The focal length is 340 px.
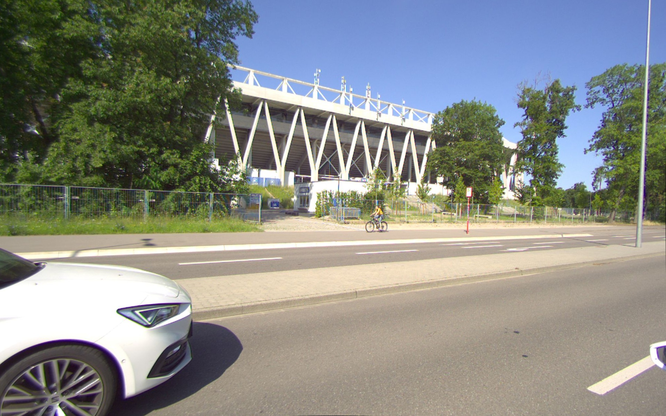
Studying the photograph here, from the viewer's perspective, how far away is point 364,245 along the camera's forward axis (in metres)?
14.8

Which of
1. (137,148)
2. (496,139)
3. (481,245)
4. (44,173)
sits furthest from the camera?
(496,139)

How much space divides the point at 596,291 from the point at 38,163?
2465 cm

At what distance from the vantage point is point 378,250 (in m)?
12.9

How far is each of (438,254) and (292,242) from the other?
19.8 feet

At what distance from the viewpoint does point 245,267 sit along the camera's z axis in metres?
8.76

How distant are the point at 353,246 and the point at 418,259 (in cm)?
483

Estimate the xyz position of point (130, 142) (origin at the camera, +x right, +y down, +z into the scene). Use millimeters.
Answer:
(-12033, -3846, 20049)

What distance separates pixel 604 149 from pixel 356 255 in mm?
53379

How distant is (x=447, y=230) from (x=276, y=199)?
38617mm

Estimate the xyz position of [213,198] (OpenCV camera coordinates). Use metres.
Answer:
(-8.30, -0.79, 23.14)

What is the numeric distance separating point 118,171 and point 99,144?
3165 millimetres

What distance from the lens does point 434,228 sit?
23786 millimetres

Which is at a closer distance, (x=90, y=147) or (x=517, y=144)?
(x=90, y=147)

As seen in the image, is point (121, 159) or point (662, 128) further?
point (662, 128)

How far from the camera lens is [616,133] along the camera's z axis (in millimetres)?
45424

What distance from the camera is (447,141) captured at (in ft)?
213

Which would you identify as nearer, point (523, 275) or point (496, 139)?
point (523, 275)

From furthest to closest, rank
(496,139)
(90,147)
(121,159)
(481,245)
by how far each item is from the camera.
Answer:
(496,139) > (121,159) > (90,147) > (481,245)

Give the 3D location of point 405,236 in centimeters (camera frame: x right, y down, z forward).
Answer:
(370, 134, 1805)

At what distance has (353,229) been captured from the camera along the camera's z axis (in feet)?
69.4

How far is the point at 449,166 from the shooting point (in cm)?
5436

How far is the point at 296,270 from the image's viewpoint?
7.60m
